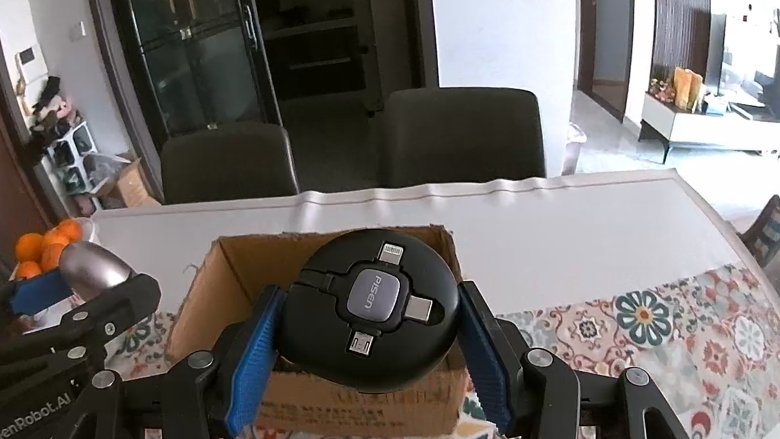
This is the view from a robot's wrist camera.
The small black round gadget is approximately 5.0 cm in width.
